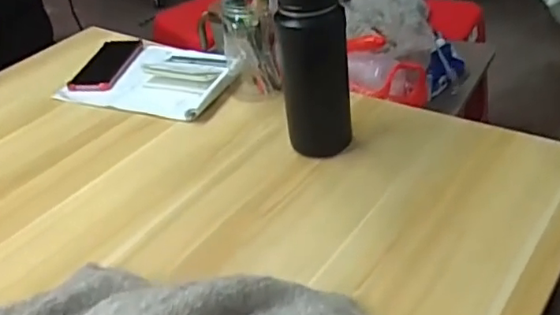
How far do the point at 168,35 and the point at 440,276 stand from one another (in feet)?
4.724

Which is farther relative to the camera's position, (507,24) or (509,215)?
(507,24)

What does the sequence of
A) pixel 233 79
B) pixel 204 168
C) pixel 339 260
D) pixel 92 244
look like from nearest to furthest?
pixel 339 260 → pixel 92 244 → pixel 204 168 → pixel 233 79

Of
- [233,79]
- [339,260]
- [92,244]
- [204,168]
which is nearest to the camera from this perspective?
[339,260]

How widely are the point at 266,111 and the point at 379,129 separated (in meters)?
0.171

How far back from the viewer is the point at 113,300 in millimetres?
436

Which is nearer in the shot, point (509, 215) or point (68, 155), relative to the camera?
point (509, 215)

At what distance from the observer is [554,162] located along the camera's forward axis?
0.684 meters

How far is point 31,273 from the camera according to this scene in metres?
0.643

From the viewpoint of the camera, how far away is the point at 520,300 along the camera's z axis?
1.767 feet

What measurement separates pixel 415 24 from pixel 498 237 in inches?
23.27

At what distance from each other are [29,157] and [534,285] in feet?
2.197

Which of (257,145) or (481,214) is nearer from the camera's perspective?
(481,214)

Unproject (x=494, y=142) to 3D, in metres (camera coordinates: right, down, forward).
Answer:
(0.269, -0.018, 0.733)

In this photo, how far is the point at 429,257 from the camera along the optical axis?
23.35 inches

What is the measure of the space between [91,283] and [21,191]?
0.834 feet

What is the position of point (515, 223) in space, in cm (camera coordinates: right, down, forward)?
(24.6, 6.9, 61.2)

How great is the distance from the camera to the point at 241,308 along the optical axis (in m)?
0.450

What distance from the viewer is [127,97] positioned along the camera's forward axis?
0.948 meters

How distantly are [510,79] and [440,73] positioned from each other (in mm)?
1259

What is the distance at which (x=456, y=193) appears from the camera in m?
0.659

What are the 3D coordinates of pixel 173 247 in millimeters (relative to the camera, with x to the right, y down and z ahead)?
(-120, 101, 655)

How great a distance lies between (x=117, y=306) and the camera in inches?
16.92
